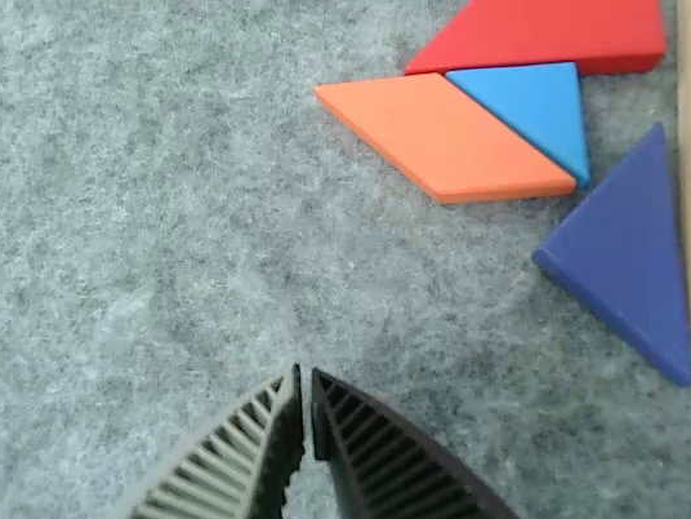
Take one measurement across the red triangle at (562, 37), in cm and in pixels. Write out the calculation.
Real size ≈ 5.8 cm
Opposite edges: (436, 37), (663, 37)
Apparent size = 663 − 436 = 227 px
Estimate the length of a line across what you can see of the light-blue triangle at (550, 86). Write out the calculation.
Real size ≈ 2.3 cm
Opposite edges: (516, 129), (570, 63)
Apparent size = √((570 − 516)² + (129 − 63)²) = 85 px
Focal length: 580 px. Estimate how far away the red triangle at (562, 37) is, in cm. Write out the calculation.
Depth = focal length × real size ÷ apparent size = 580 × 5.8 ÷ 227 = 14.8 cm
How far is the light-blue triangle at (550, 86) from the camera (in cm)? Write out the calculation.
Depth = focal length × real size ÷ apparent size = 580 × 2.3 ÷ 85 = 15.7 cm
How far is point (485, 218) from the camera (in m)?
0.154
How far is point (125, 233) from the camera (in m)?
0.161
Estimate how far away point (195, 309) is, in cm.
15.5
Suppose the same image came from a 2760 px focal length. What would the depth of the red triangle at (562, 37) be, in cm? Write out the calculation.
Depth = focal length × real size ÷ apparent size = 2760 × 5.8 ÷ 227 = 70.5 cm
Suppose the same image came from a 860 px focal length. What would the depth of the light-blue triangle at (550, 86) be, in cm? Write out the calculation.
Depth = focal length × real size ÷ apparent size = 860 × 2.3 ÷ 85 = 23.3 cm
